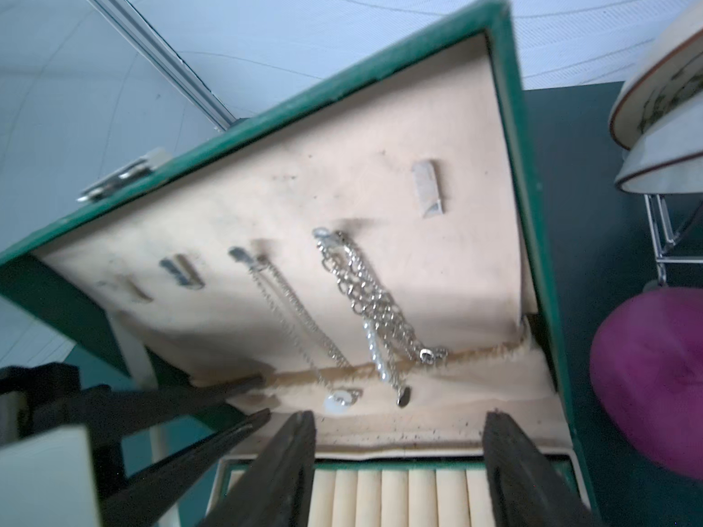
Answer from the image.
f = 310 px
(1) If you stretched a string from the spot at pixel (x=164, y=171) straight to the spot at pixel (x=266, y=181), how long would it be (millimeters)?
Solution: 30 mm.
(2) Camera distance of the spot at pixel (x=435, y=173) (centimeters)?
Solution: 9.4 cm.
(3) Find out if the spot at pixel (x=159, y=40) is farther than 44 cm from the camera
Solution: Yes.
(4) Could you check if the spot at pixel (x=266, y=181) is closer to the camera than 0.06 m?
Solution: No.
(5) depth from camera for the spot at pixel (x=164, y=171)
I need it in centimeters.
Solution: 10.2 cm.
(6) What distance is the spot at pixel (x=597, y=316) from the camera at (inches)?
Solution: 7.9 in.
